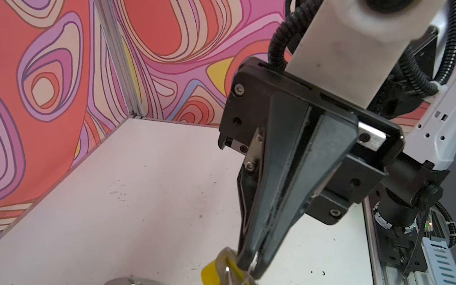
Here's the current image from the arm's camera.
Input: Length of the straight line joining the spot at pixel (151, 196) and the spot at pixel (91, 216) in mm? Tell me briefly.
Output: Looks like 132 mm.
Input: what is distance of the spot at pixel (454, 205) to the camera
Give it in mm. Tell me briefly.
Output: The spot at pixel (454, 205) sits about 504 mm away.
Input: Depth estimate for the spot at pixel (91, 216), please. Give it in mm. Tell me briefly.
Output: I'd estimate 539 mm.
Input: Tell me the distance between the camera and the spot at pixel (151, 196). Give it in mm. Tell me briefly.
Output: Approximately 574 mm.
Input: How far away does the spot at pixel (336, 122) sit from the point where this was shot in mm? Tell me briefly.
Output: 127 mm from the camera.
